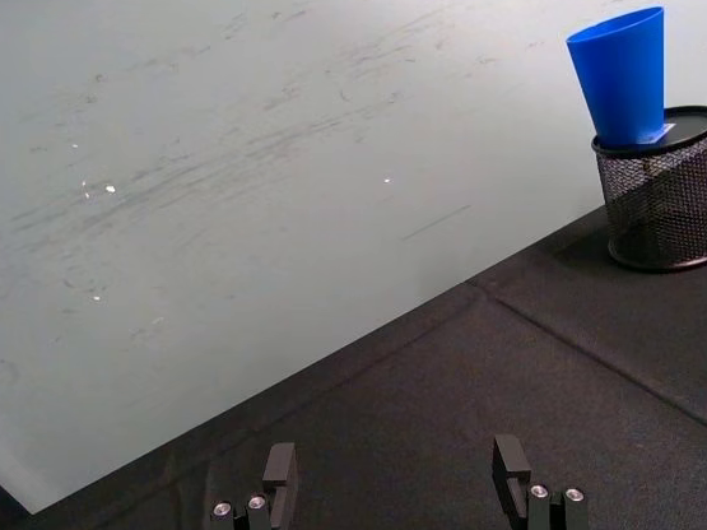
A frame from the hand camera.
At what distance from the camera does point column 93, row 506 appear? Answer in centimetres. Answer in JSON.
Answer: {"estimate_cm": 39.7}
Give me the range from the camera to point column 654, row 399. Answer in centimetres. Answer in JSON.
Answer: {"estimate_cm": 27.5}
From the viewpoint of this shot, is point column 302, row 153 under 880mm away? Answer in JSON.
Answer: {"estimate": true}
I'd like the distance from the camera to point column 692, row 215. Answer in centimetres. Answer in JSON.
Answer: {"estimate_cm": 34.3}
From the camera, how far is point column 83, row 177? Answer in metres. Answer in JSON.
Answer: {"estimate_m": 0.607}
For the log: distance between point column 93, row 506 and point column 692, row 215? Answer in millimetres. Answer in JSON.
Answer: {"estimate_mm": 497}
